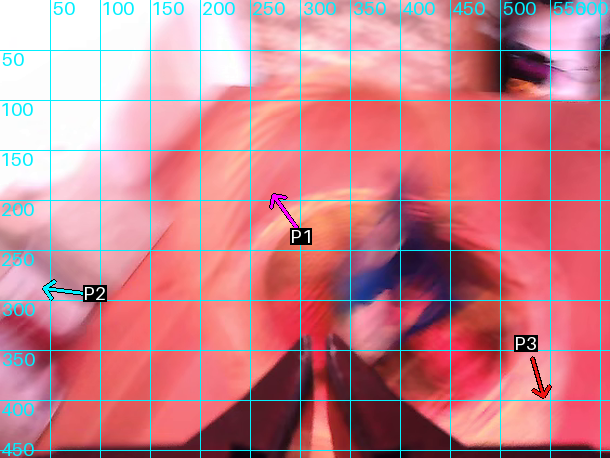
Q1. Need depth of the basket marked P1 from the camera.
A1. 22.2 inches

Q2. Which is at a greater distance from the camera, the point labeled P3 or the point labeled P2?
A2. the point labeled P2

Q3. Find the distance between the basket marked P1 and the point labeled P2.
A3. 10.0 inches

